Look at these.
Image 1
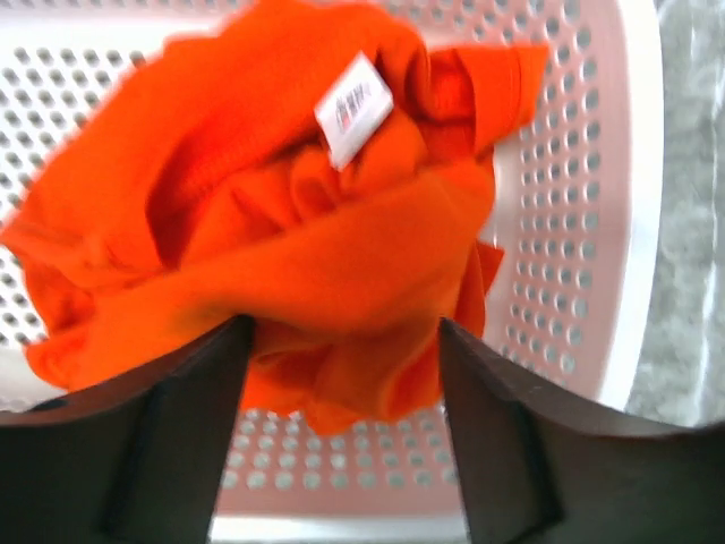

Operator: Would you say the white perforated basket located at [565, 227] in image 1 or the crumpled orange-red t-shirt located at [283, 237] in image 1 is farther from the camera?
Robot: white perforated basket
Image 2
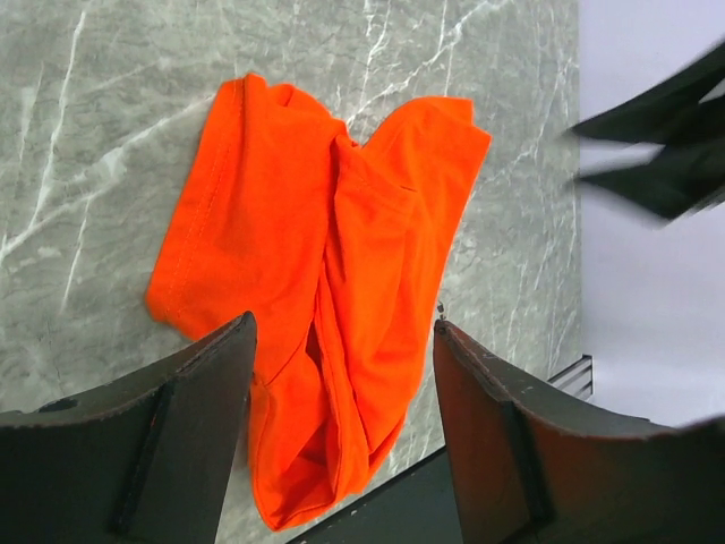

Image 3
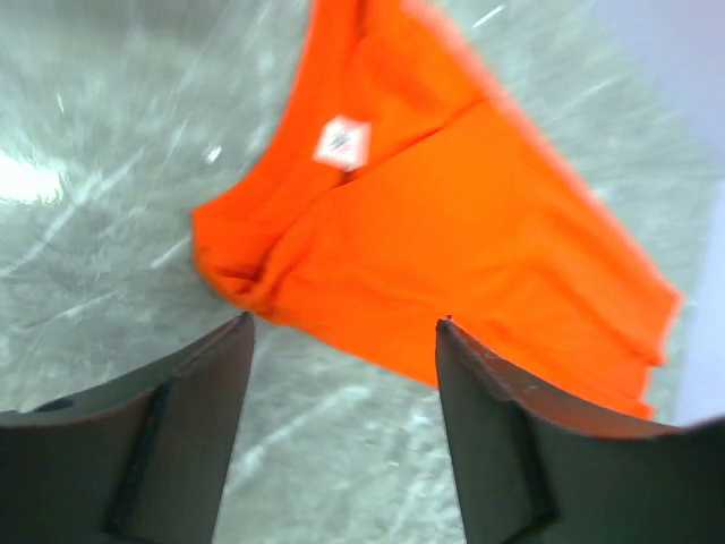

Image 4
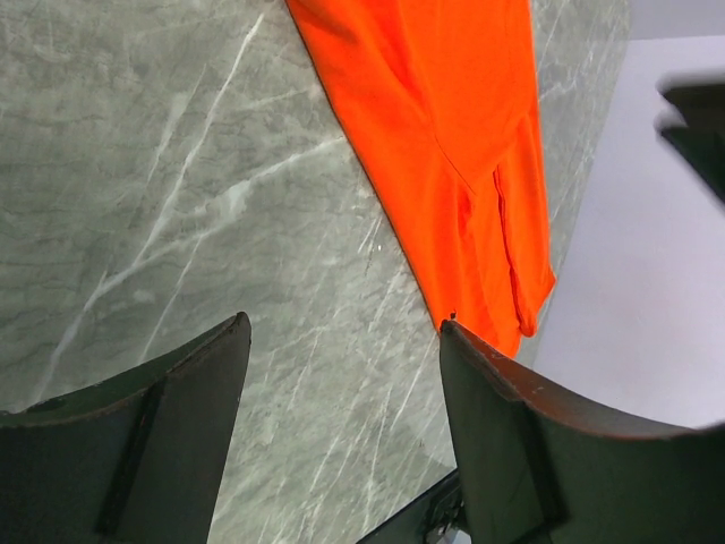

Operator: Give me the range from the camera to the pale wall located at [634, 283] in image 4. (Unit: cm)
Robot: 73.1
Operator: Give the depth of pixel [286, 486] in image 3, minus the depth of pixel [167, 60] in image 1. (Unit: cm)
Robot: 12.4
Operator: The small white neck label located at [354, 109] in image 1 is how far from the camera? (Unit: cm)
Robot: 14.3
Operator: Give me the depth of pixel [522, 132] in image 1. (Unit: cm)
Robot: 21.6
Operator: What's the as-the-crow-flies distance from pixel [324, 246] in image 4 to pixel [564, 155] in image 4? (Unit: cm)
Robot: 48.3
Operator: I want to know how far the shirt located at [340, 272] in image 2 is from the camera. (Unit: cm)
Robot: 27.9
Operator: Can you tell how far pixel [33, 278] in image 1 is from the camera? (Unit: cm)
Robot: 21.8
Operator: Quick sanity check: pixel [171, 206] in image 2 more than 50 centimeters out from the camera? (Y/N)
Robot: N
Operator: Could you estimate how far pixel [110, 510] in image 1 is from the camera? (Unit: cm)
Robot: 7.0
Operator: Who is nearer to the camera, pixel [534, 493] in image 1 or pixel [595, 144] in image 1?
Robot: pixel [534, 493] in image 1
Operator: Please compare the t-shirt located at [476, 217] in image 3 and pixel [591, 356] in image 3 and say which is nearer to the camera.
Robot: t-shirt located at [476, 217] in image 3
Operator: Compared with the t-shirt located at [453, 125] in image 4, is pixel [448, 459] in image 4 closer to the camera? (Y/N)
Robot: N
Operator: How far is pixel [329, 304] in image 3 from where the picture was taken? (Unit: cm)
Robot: 27.8
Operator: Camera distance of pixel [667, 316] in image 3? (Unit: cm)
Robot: 59.6
